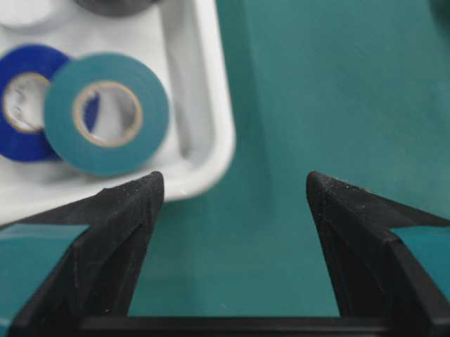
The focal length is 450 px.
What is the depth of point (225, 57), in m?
0.275
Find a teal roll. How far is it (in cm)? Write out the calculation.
Location: (95, 157)
Edges: (45, 114), (168, 114)
Size in the image = 168 − 45 = 123 px
True size ≈ 6.9 cm
Distance = focal length × true size ÷ size in the image = 450 × 6.9 ÷ 123 = 25.2 cm
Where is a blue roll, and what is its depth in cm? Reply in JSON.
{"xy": [38, 62], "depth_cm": 27.5}
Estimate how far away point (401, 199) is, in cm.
25.4
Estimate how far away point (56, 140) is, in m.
0.252
